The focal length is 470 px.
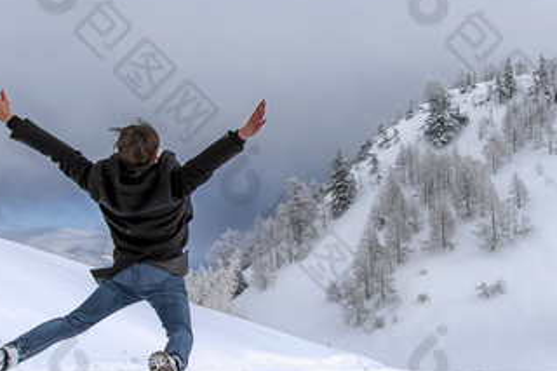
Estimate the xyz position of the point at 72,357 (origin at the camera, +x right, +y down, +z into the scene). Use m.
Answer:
(-4.18, 3.56, 9.43)

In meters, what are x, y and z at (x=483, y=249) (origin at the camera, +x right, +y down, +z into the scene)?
(23.09, 7.47, 50.74)

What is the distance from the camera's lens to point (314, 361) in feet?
54.0

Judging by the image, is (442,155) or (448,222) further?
(442,155)

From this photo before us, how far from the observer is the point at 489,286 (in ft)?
144

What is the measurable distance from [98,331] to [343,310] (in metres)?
41.7

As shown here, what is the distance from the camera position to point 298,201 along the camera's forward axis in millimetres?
71992

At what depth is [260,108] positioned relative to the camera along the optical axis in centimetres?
362

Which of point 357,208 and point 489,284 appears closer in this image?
point 489,284

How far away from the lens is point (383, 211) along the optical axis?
214 feet

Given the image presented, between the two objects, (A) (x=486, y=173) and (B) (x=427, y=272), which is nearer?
(B) (x=427, y=272)

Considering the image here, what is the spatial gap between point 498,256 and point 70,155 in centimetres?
5248

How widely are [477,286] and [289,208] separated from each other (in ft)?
109

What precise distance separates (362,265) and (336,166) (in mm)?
27649

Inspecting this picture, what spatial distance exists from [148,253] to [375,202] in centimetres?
6750

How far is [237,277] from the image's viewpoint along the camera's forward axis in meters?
63.3

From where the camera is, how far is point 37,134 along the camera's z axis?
12.8 ft

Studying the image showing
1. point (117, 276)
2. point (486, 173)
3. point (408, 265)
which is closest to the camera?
point (117, 276)

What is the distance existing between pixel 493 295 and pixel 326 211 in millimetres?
35126

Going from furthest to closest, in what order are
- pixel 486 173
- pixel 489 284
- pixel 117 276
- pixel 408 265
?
1. pixel 486 173
2. pixel 408 265
3. pixel 489 284
4. pixel 117 276

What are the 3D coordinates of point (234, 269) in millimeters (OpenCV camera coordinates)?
(-4779, 9425, 50694)

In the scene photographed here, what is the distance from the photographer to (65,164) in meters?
3.69

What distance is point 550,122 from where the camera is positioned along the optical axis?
72924mm
